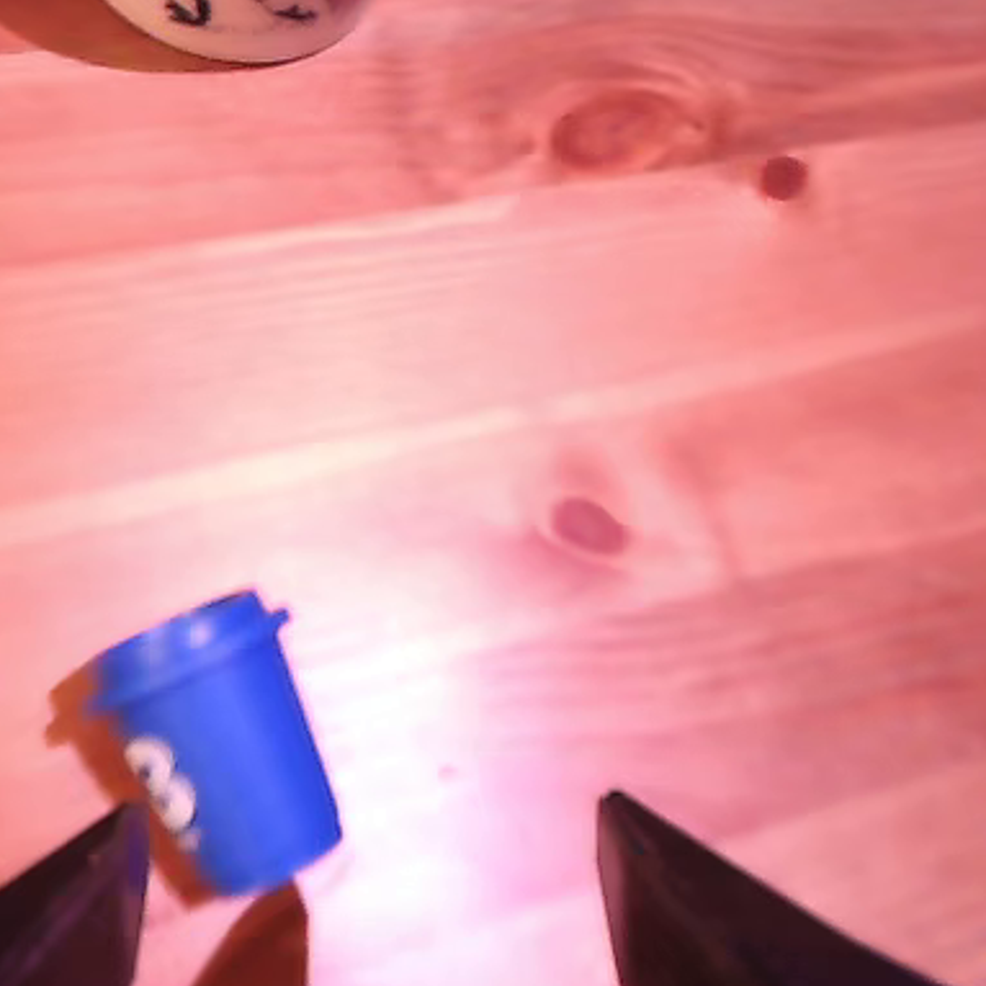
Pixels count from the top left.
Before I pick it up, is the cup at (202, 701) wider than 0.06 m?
No

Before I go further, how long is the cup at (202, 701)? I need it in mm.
44 mm.

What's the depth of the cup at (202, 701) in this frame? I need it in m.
Roughly 0.173 m from the viewpoint.

